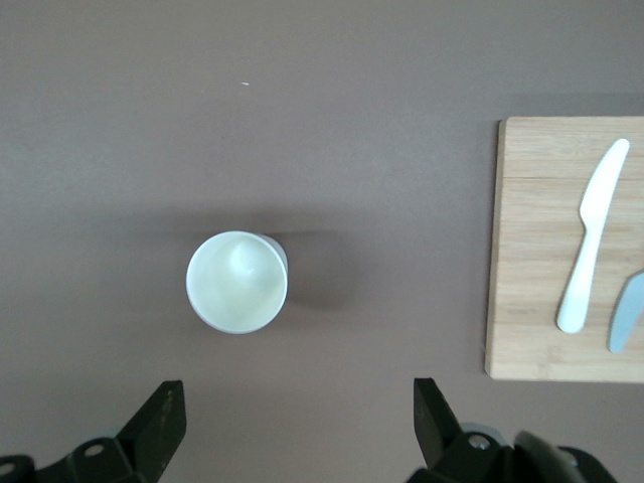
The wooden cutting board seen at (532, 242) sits 344mm from the camera.
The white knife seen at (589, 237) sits 339mm from the camera.
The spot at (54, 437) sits 395mm from the camera.
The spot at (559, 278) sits 347mm from the camera.
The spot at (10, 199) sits 366mm from the camera.
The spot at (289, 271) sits 367mm from the camera.
